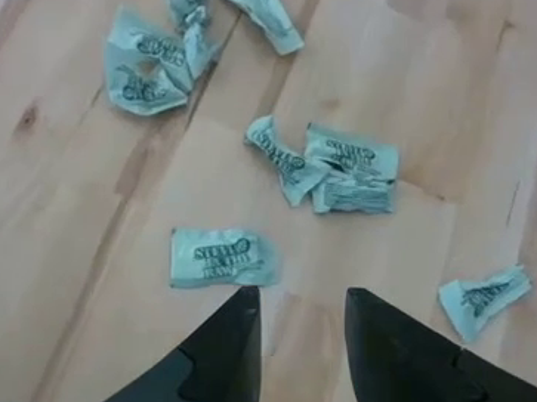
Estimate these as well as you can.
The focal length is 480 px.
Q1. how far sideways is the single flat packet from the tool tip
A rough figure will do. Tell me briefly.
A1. 3 centimeters to the left.

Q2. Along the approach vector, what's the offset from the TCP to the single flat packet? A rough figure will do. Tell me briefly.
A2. 15 centimeters in the pointing direction.

